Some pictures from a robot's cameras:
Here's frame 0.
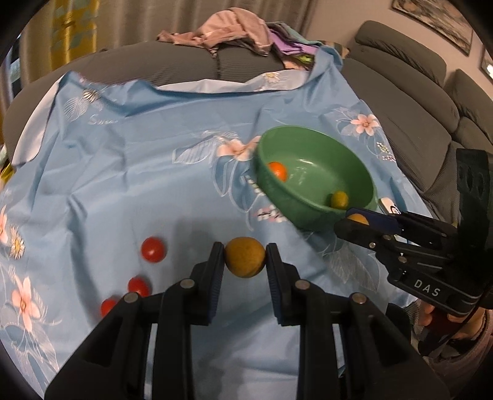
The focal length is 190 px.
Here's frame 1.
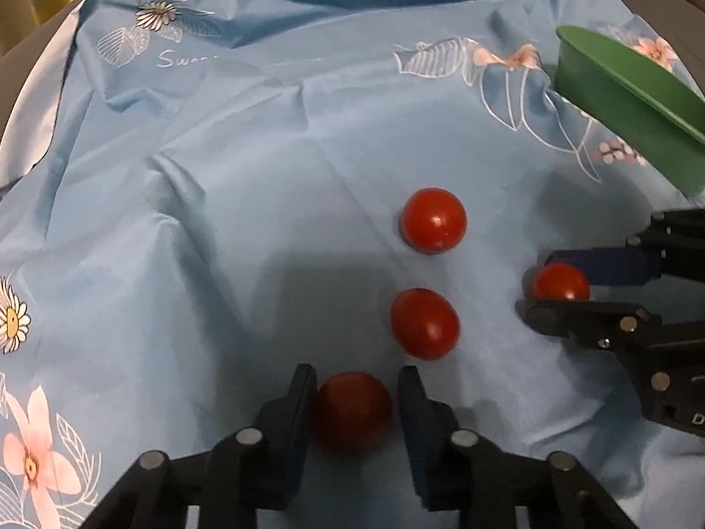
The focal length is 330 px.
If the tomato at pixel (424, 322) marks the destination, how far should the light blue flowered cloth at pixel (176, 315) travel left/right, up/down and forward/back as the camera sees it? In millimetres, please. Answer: 99 millimeters right / 2 millimeters down / 3 millimeters forward.
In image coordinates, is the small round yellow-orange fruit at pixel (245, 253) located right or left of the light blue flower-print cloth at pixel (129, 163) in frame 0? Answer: Right.
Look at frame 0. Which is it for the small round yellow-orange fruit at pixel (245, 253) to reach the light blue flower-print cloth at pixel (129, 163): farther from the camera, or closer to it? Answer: Farther.
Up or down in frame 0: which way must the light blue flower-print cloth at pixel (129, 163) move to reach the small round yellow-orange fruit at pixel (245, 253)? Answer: Down.
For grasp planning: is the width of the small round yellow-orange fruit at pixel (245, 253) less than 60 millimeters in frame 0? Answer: Yes.
